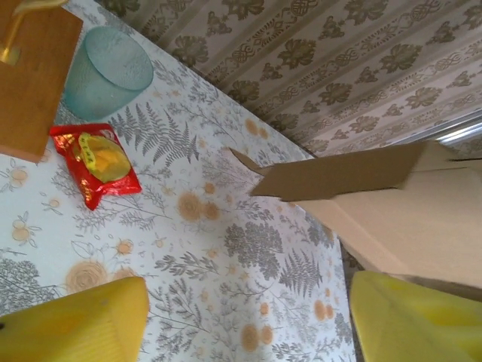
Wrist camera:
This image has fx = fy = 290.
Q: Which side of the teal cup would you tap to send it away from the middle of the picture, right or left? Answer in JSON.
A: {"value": "right"}
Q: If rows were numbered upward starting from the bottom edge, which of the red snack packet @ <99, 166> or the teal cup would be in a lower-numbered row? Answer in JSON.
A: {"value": "the red snack packet"}
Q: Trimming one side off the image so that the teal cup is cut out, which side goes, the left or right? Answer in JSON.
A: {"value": "left"}
